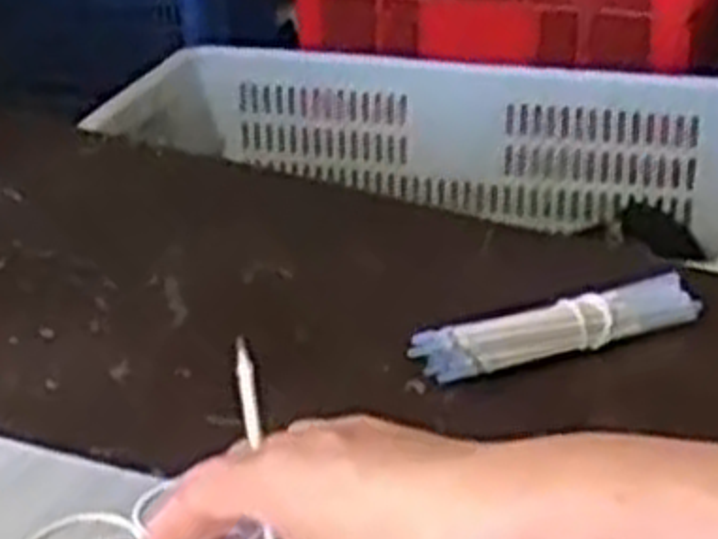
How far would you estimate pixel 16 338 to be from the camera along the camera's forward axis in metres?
0.709

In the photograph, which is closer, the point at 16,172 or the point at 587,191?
the point at 16,172

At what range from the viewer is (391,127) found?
1.557 meters

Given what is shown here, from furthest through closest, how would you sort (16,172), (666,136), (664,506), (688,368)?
(666,136) > (16,172) > (688,368) > (664,506)

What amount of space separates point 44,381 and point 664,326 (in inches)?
11.59

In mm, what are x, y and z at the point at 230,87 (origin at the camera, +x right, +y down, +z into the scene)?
(-141, -200, 1588)

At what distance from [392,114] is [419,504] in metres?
1.158

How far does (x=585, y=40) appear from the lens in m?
2.878

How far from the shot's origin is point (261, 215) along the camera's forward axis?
0.830 metres

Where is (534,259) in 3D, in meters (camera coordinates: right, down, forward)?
(0.093, -0.006, 0.785)

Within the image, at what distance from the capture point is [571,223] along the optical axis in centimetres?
157.3

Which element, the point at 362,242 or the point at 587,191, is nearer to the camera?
the point at 362,242

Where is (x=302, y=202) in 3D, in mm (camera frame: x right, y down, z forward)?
(-33, -39, 845)

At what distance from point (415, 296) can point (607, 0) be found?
7.088 feet

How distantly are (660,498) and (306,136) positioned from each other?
122.8 centimetres

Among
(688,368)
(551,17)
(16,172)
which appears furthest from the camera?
(551,17)

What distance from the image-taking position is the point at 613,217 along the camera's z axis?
5.024ft

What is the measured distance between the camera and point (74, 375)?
675mm

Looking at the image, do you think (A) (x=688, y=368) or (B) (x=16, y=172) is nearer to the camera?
(A) (x=688, y=368)

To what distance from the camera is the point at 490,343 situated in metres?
0.661

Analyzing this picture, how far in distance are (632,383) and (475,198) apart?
0.921m

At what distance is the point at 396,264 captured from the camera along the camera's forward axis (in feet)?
2.431

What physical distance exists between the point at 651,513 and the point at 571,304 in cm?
29.7
